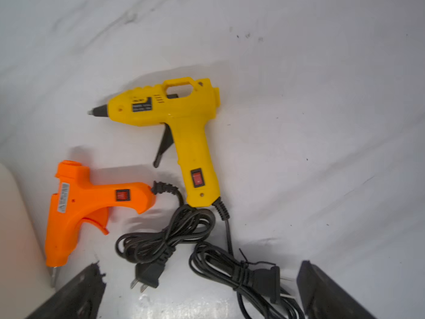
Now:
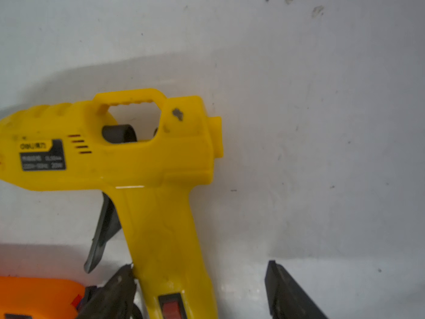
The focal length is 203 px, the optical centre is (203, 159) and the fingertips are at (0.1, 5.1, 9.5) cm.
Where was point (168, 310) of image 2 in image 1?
[195, 177]
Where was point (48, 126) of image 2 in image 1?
[145, 92]
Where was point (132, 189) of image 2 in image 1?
[180, 117]
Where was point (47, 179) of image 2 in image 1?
[143, 116]
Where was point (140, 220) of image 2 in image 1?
[183, 132]
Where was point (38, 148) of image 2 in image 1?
[140, 101]
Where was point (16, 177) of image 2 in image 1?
[128, 117]
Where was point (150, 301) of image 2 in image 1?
[186, 174]
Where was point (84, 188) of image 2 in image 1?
[157, 122]
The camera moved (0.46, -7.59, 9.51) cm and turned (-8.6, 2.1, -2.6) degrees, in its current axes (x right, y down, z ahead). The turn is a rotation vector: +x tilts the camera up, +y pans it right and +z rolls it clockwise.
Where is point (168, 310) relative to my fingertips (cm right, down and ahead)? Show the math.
In image 1: (195, 177)
Lens distortion: small
With the camera's turn undone = (195, 177) rotated by (8.6, -2.1, 2.6) degrees = (187, 146)
Parallax in y = 146 - 310 = -164 px
Pixels from centre = 146 - 159 = -13 px
Depth = (focal length · move down - pixels from centre · move ahead) / parallax = (203 · (-7.59) - (-13) · 9.51) / (-164) = (-1540.77 - (-123.63)) / (-164) = -1417.14 / (-164) = 8.6 cm
Right of the camera ≈ -1.5 cm
Down from the camera ≈ 6.0 cm
Offset = (right, down, depth) - fingertips = (-1.5, 6.0, 8.6) - (0.1, 5.1, 9.5) = (-1.6, 0.9, -0.9) cm
Between the fingers? yes
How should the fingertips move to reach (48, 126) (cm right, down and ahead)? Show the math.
In image 1: (145, 92)
Lens distortion: small
With the camera's turn undone = (145, 92) rotated by (8.6, -2.1, 2.6) degrees = (137, 52)
Parallax in x = 137 - 48 = 89 px
Pixels from centre = 137 - 203 = -66 px
Depth = (focal length · move right - pixels from centre · move ahead) / parallax = (203 · 0.46 - (-66) · 9.51) / 89 = (93.38 - (-627.66)) / 89 = 721.04 / 89 = 8.1 cm
Right of the camera = (x - centre x) · depth / focal length = (48 - 203) · 8.1 / 203 = -6.2 cm
Down from the camera = (y - centre y) · depth / focal length = (126 - 159) · 8.1 / 203 = -1.3 cm
Offset = (right, down, depth) - fingertips = (-6.2, -1.3, 8.1) - (0.1, 5.1, 9.5) = (-6.3, -6.4, -1.4) cm
Between the fingers? no
